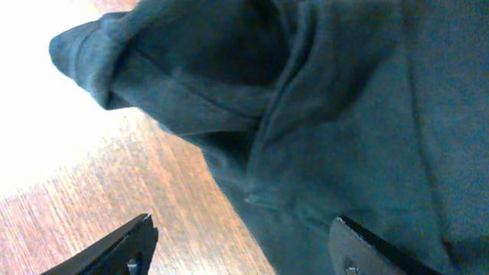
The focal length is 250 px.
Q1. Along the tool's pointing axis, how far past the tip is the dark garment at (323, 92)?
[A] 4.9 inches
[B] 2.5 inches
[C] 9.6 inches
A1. [B]

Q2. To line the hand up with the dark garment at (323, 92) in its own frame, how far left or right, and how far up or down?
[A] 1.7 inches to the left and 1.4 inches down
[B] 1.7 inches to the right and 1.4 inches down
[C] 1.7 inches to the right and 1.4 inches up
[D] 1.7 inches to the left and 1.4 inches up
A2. [C]

